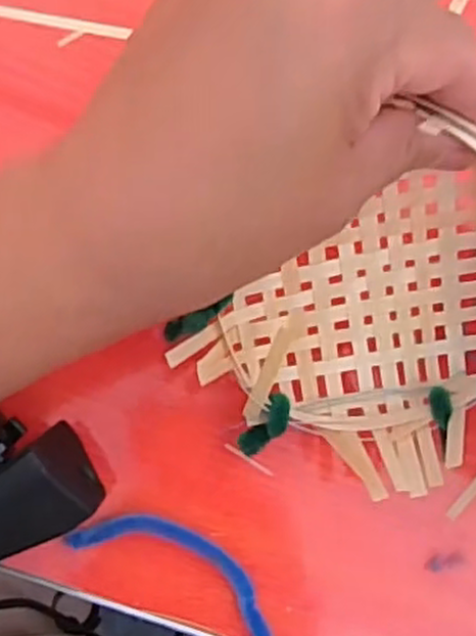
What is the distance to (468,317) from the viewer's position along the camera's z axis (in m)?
0.272

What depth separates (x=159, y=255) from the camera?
0.629 feet

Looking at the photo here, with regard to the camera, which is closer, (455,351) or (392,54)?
(392,54)

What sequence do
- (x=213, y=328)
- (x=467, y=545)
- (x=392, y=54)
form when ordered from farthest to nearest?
(x=467, y=545) > (x=213, y=328) > (x=392, y=54)

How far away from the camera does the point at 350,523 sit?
0.283 metres

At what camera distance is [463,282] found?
10.61 inches

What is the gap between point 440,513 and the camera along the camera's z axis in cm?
28.6

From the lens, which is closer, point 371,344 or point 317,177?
point 317,177

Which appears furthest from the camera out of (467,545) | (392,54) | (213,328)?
(467,545)

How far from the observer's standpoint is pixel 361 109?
0.626 feet

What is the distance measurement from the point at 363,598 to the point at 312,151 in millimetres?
173

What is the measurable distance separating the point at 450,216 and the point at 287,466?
0.102 meters

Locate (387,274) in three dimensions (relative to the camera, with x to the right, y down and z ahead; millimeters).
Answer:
(50, -14, 269)

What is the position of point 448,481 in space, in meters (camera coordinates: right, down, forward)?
(0.079, 0.061, 0.290)

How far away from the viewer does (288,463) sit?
0.928ft

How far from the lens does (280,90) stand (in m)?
0.181

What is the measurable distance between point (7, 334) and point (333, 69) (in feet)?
0.327

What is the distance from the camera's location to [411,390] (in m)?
0.276

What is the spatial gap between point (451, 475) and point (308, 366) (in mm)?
71

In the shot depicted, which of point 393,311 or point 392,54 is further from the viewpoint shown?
point 393,311

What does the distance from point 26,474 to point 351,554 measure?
129 millimetres

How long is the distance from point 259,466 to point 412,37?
152mm

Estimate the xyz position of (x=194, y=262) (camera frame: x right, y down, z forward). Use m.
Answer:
(-0.011, -0.013, 0.193)
